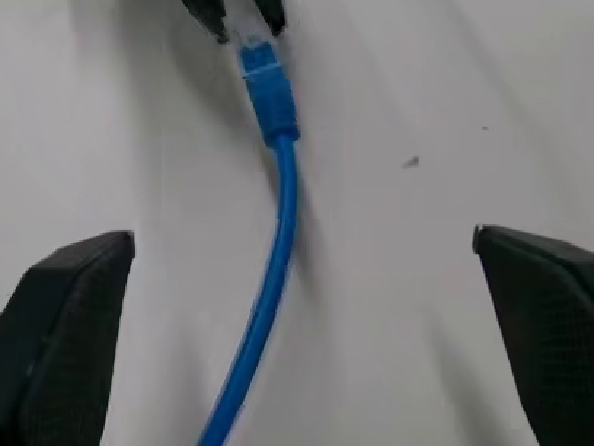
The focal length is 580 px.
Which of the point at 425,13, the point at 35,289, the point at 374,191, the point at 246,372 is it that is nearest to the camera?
the point at 35,289

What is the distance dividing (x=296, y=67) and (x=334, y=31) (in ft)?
0.082

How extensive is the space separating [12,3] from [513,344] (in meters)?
0.217

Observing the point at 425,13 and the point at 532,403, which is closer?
the point at 532,403

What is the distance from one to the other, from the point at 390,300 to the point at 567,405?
0.300 feet

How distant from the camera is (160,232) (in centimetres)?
17.3

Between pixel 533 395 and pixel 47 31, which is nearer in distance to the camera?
pixel 533 395

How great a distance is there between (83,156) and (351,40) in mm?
109

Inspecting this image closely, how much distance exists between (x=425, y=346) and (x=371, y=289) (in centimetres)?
2.1

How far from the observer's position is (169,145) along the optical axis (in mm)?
189

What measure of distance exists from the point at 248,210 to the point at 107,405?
0.325 feet

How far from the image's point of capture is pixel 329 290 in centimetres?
16.9

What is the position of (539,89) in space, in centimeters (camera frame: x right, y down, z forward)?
(8.9, -4.9, 21.7)

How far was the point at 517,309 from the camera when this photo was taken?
9.2 cm

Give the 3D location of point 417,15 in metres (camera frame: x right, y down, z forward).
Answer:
(0.048, -0.083, 0.229)

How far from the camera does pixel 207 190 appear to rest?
18.2 cm

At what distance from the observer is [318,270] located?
172 mm

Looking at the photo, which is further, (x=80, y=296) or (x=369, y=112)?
(x=369, y=112)

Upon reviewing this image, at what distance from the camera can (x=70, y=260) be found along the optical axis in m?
0.082

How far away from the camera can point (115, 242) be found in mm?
94

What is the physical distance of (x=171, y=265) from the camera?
0.550ft

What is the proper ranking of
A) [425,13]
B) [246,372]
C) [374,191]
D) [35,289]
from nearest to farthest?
[35,289] < [246,372] < [374,191] < [425,13]

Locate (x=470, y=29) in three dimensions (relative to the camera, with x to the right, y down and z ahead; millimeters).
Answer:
(68, -76, 229)
